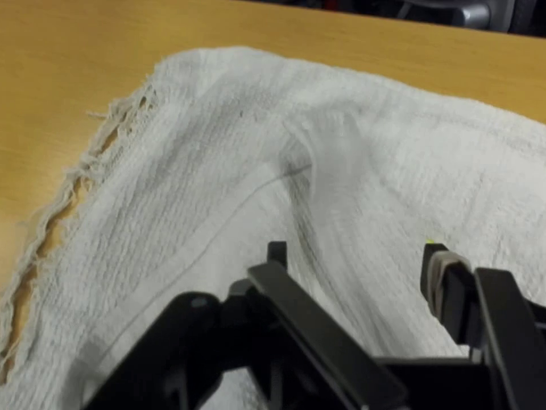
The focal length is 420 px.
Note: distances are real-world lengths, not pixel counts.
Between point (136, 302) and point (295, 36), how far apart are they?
219 millimetres

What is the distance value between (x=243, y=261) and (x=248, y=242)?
0.50 inches

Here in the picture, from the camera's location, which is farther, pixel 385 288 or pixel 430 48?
pixel 430 48

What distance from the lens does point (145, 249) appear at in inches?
10.48

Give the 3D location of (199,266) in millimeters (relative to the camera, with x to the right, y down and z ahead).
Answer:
(-46, 38, 260)

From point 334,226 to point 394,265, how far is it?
43 mm

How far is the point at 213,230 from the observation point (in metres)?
0.267

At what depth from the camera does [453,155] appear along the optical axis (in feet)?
0.891

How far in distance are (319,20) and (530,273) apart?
0.227 metres

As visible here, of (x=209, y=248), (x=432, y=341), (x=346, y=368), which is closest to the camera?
(x=346, y=368)

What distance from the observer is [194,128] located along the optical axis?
29.3cm

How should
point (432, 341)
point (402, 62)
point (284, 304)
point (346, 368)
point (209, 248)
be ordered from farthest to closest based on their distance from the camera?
1. point (402, 62)
2. point (209, 248)
3. point (432, 341)
4. point (284, 304)
5. point (346, 368)

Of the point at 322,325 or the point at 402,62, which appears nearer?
the point at 322,325

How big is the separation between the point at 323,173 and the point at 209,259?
92 mm

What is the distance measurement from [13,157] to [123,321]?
149 mm

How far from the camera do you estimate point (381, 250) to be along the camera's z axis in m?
0.255

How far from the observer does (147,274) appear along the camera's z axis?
26.0cm

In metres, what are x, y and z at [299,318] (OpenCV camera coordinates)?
(0.006, 0.027, 0.098)

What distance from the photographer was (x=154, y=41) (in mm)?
324

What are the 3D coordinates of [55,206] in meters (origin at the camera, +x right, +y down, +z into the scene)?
(-0.146, 0.001, 0.283)

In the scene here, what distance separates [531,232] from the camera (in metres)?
0.250

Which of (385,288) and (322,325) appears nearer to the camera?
(322,325)

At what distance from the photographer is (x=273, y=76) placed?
11.94 inches
